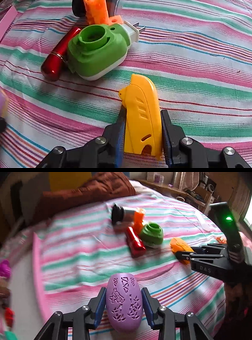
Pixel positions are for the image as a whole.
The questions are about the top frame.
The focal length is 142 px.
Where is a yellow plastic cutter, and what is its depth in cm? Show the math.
Pixel: (141, 117)
Opposite edges: (126, 118), (160, 115)
Span in the image = sqrt((160 - 126)^2 + (118 - 115)^2) = 34 px
True span: about 2.6 cm
Depth = focal length * true span / span in the image = 142 * 2.6 / 34 = 10.9 cm
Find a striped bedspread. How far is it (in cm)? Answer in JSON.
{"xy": [189, 35], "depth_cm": 18.0}
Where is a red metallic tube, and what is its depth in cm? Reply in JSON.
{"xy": [60, 54], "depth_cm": 13.3}
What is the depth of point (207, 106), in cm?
13.1
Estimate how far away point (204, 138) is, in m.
0.113
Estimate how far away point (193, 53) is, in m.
0.166
